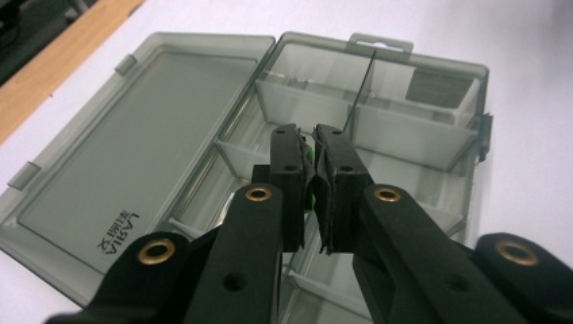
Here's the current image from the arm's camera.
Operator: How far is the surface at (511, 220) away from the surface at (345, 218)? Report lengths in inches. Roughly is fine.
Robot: 5 inches or so.
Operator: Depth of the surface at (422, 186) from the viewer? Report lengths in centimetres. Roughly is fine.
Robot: Estimated at 18 centimetres.
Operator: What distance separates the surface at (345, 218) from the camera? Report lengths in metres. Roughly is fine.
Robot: Looks like 0.08 metres.
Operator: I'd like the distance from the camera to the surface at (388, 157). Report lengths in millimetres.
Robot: Around 193 millimetres.
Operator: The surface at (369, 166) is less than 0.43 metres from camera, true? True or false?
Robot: True
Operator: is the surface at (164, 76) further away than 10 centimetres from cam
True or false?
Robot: True
